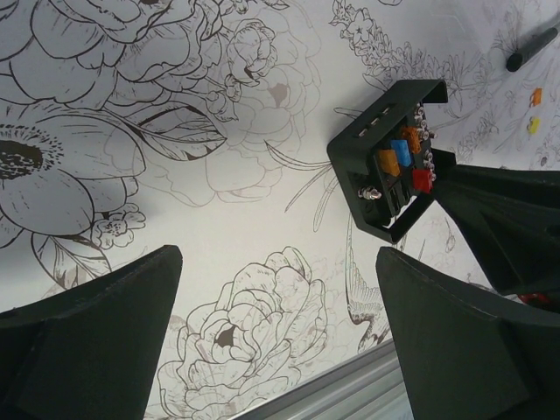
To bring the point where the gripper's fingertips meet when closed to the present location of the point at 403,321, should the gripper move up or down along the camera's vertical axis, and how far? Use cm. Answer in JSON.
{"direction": "down", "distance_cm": 2.0}

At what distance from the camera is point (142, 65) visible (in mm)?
146

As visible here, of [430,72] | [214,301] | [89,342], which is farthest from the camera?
[430,72]

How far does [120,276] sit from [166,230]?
72 millimetres

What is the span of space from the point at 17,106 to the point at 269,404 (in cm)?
25.8

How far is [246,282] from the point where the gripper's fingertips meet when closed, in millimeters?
75

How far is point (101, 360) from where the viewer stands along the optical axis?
0.285 ft

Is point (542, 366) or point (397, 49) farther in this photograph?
point (397, 49)

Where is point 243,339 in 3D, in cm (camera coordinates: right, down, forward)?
(-2.5, 8.6, 23.1)

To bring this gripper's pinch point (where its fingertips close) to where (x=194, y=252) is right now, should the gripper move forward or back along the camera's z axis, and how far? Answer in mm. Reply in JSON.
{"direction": "forward", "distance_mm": 39}

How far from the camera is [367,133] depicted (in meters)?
0.21

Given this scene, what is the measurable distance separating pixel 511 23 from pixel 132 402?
41.6cm

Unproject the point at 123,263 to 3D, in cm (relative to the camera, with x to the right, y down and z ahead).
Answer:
(-7.7, 2.6, 16.7)

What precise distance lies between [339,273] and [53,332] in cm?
22.6

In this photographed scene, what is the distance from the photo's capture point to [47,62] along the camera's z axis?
0.416 ft

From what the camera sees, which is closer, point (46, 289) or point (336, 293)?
point (46, 289)

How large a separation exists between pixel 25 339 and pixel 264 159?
0.496 feet

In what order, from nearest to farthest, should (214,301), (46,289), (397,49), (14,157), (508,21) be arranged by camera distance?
1. (14,157)
2. (46,289)
3. (214,301)
4. (397,49)
5. (508,21)

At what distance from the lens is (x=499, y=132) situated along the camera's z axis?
375 millimetres

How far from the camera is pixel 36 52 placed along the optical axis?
0.12 meters

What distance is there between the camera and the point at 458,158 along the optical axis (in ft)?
1.10

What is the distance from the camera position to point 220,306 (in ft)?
0.69

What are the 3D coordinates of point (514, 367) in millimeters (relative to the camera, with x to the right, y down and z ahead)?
(42, 28, 61)

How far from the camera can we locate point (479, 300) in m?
0.08

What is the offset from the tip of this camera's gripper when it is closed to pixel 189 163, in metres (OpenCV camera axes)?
(-0.039, -0.042, 0.022)

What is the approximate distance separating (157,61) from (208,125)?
0.121 feet

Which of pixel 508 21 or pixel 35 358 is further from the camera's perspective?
pixel 508 21
